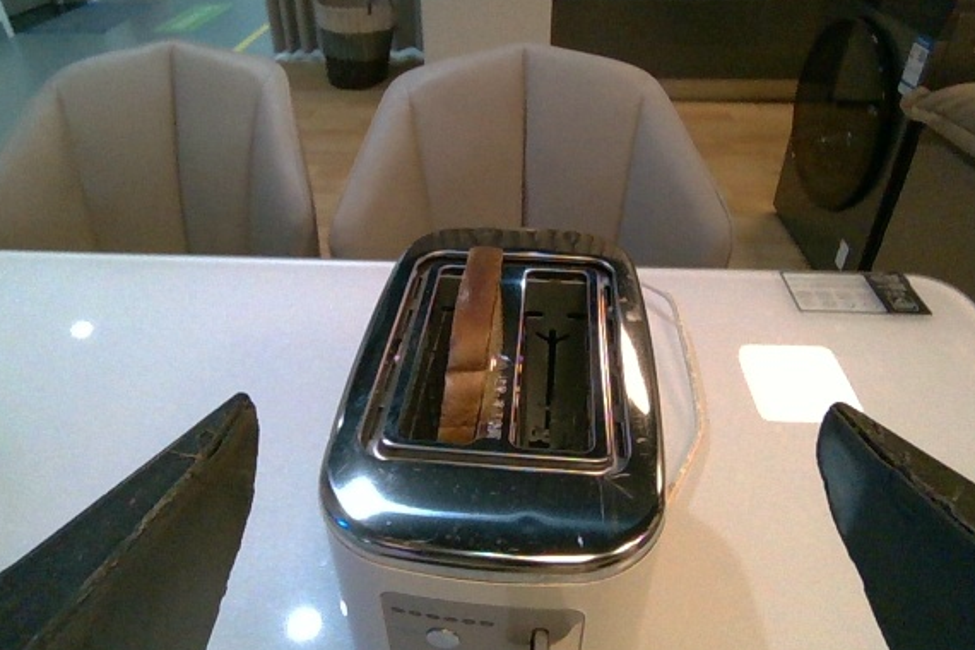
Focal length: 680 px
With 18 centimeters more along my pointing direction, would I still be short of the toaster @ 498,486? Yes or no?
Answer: no
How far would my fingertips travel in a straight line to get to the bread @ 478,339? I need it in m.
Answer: The gap is 0.226 meters.
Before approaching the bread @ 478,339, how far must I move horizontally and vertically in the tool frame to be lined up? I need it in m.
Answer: Shift 0.010 meters left and 0.123 meters down.
